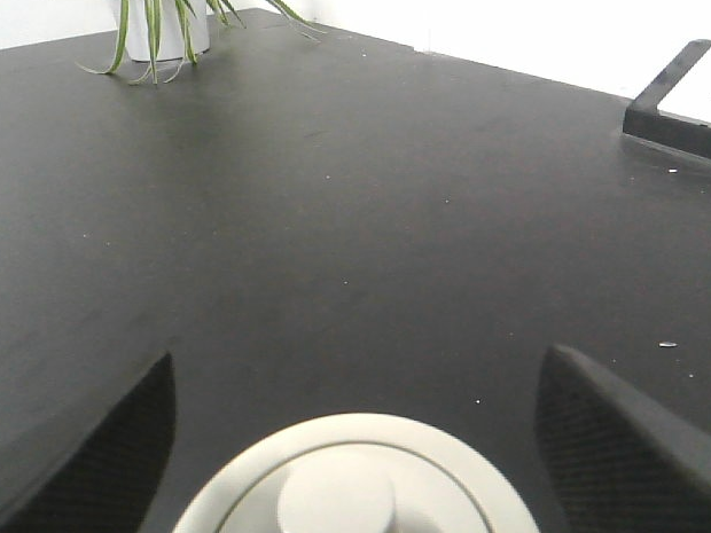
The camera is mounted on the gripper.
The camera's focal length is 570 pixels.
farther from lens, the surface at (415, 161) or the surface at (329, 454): the surface at (415, 161)
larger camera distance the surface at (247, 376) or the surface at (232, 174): the surface at (232, 174)
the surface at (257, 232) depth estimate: 41.1cm
